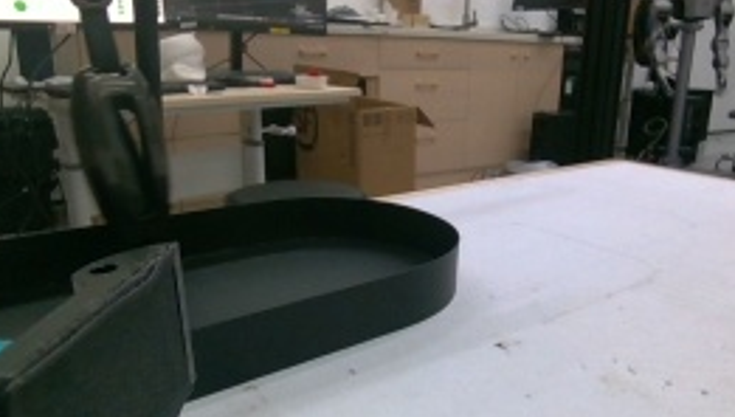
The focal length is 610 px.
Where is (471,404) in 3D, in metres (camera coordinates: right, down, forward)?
(0.041, 0.078, 0.236)

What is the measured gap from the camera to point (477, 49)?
314.4 centimetres

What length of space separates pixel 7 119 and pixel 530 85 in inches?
97.57

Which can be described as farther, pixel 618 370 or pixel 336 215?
pixel 336 215

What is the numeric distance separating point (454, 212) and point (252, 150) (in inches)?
65.54

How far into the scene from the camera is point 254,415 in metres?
0.233

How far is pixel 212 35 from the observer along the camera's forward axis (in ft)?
6.873

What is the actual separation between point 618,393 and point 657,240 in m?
0.230

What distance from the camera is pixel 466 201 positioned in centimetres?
54.6

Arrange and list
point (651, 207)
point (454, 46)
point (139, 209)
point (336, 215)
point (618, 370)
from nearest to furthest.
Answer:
point (618, 370), point (139, 209), point (336, 215), point (651, 207), point (454, 46)

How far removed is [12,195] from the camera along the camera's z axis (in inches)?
95.50

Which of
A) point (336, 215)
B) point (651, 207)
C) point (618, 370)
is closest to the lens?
point (618, 370)

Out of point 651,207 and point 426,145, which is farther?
point 426,145

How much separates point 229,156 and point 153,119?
1.780 m

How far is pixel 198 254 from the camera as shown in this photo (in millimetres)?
394

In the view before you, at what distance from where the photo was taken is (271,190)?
139.6 cm

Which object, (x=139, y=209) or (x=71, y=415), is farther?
(x=139, y=209)

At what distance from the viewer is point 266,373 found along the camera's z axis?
0.261 m

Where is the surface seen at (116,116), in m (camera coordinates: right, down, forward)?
(-0.130, -0.048, 0.334)

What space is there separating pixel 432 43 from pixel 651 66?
134.4cm

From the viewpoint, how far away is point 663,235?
1.478ft

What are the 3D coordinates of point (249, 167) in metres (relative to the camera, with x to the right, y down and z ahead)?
(-0.393, -0.136, 2.110)

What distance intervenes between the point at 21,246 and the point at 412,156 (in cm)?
219.0
